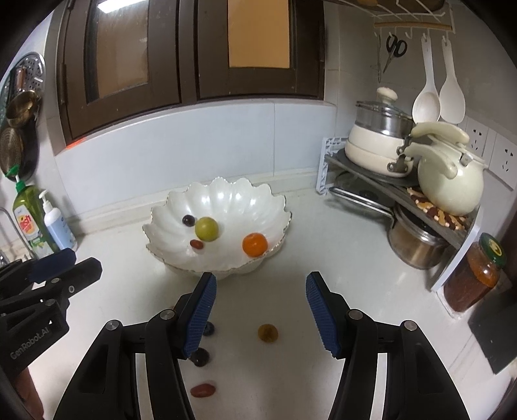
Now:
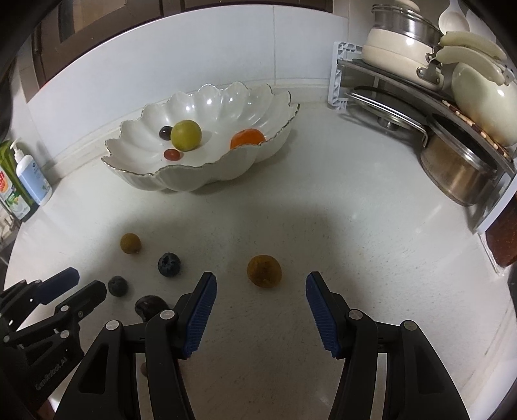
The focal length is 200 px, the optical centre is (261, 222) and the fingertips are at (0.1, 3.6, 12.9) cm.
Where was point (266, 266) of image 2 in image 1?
[269, 330]
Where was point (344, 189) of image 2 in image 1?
[329, 264]
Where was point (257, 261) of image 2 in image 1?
[263, 327]
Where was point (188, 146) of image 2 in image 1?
[208, 238]
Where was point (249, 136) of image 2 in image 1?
[257, 240]
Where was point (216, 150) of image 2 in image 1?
[230, 244]
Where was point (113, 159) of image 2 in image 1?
[152, 246]
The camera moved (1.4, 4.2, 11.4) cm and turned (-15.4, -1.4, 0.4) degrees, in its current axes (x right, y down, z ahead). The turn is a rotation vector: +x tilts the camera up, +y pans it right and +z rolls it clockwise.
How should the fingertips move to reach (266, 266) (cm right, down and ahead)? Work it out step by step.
Same point in image 1: (269, 330)
Lens distortion: too large to triangulate
Depth by eye ≈ 15.0 cm
Right of the camera = (x − centre x) × depth / focal length = (266 − 261) × 15.0 / 200 = 0.4 cm
Down from the camera = (y − centre y) × depth / focal length = (266 − 222) × 15.0 / 200 = 3.3 cm
From the fingertips = (right, down, depth) − fingertips = (0.4, 3.3, 15.0) − (0.1, 3.6, 12.9) = (0.3, -0.3, 2.1) cm
Is that point where the fingertips would close? no
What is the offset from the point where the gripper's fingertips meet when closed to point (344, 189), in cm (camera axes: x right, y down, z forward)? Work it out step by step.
Same point in image 1: (329, 264)
Lens distortion: too large to triangulate
Depth by eye ≈ 22.6 cm
Right of the camera ≈ 10.2 cm
Down from the camera ≈ -3.9 cm
From the fingertips = (right, down, depth) − fingertips = (10.2, -3.9, 22.6) − (0.1, 3.6, 12.9) = (10.1, -7.5, 9.7) cm
Is that point where the fingertips would close? no
